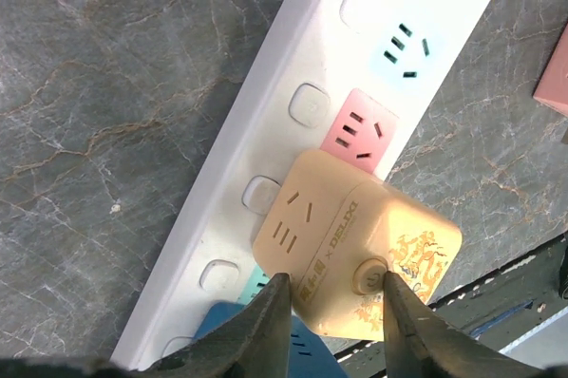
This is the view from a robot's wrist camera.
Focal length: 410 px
Moving the beige plug at (355, 247) only sideways to close the gap with the strip at (246, 123), does it go right or left? Answer: left
Would a person facing the camera see the strip at (246, 123) to the right of the beige plug at (355, 247)? Answer: yes
